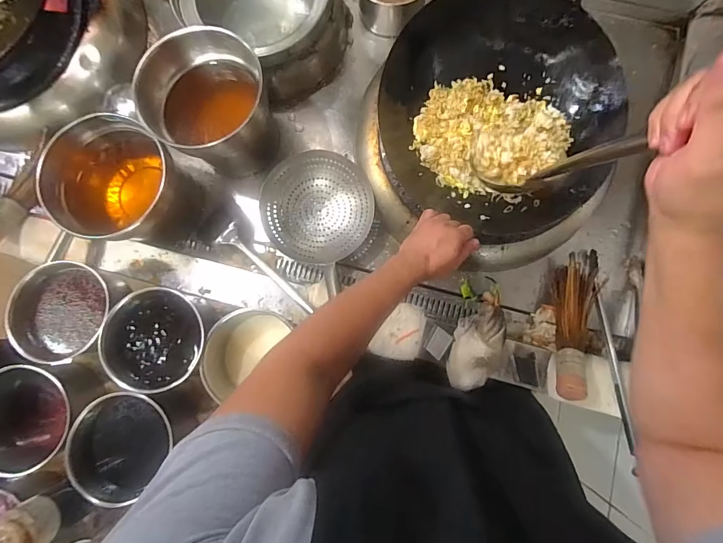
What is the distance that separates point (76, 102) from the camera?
91.8 centimetres

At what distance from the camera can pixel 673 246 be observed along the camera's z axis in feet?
0.940

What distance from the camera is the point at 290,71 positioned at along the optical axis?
89.7 cm

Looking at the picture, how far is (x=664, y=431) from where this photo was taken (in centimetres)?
34.3

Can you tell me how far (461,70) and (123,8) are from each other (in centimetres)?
80.8

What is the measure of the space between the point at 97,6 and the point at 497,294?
1.076m

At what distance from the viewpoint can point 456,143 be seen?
74.2 cm

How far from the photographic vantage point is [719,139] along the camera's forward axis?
0.219 m

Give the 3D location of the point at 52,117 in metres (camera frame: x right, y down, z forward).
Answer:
(-0.727, -0.364, 0.901)

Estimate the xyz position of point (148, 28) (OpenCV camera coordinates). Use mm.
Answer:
(-542, -619, 960)

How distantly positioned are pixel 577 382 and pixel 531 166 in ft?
1.301

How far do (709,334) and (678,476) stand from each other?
0.408ft

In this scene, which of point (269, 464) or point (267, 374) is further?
point (267, 374)

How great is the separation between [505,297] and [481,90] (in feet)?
1.443

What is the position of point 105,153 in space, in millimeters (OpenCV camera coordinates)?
(-502, -234, 754)

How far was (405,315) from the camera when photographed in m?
0.774

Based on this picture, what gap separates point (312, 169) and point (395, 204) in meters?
0.213

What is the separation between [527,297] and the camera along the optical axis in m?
0.861

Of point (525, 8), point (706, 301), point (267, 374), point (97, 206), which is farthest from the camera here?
point (97, 206)

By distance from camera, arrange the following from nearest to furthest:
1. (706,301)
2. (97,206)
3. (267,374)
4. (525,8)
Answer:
(706,301) < (267,374) < (525,8) < (97,206)

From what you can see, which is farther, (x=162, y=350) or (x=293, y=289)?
(x=293, y=289)

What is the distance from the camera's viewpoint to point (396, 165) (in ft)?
2.343

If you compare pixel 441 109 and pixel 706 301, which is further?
pixel 441 109
